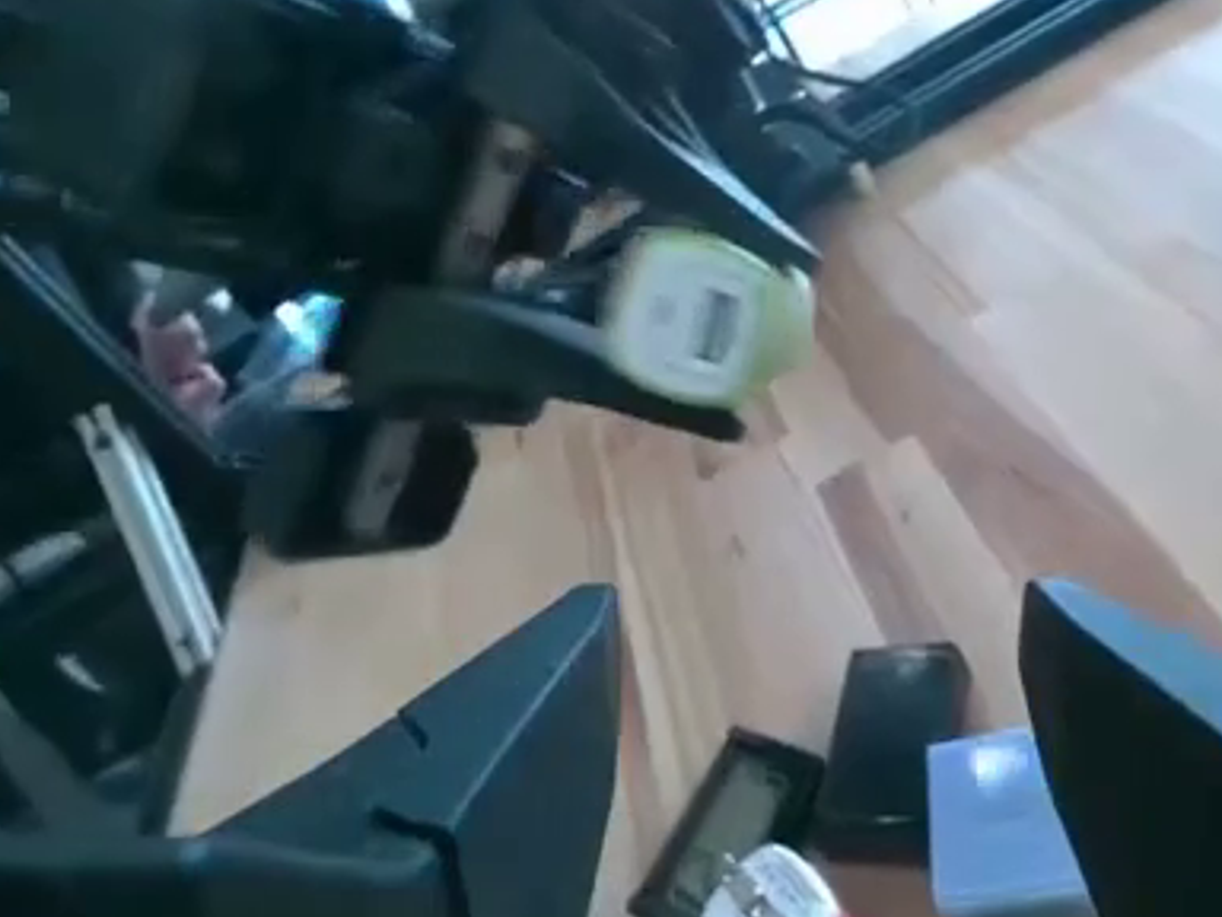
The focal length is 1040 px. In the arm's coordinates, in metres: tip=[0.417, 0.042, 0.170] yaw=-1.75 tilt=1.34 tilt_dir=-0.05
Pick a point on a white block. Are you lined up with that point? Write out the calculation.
White block: pixel (991, 807)
Going straight down, the gripper lands: below the picture
Gap right in the picture ≈ -0.025 m
Gap up in the picture ≈ 0.074 m
Picture right, in the arm's axes = (cos(yaw), sin(yaw)) = (cos(-1.75), sin(-1.75)) = (-0.178, -0.984)
Picture up, in the arm's axes = (-sin(yaw), cos(yaw)) = (0.984, -0.178)
Move = gap right × picture right + gap up × picture up = -0.025 × (-0.178, -0.984) + 0.074 × (0.984, -0.178) = (0.077, 0.011) m
Target = tip + move = (0.417, 0.042) + (0.077, 0.011) = (0.494, 0.053) m
Distance to move = √(0.077² + 0.011²) = 0.078 m
Lined up (within 0.02 m)? 0.078 ≥ 0.02, so no
